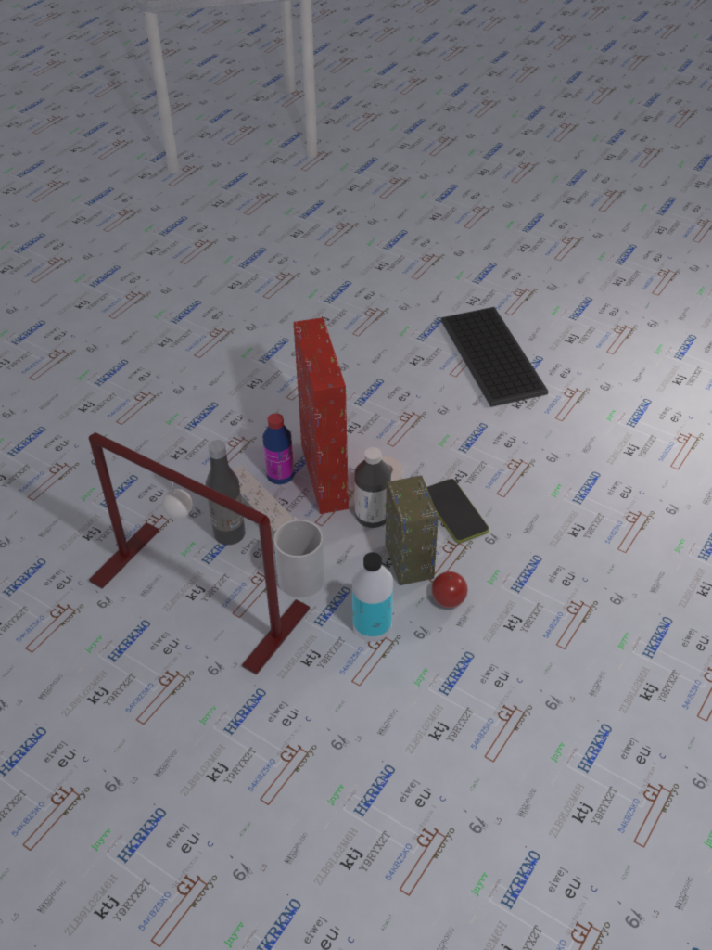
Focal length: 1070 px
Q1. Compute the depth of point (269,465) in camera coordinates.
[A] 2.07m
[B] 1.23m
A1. A

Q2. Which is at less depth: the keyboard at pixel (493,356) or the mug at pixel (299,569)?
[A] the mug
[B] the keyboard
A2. A

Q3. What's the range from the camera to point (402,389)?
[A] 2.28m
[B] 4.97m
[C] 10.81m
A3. A

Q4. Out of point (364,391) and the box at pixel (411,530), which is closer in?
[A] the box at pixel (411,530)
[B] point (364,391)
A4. A

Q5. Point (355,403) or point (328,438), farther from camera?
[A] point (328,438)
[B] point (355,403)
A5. B

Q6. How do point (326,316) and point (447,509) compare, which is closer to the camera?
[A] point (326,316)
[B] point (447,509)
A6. B

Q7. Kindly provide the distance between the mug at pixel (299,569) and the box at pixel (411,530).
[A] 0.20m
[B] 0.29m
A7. A

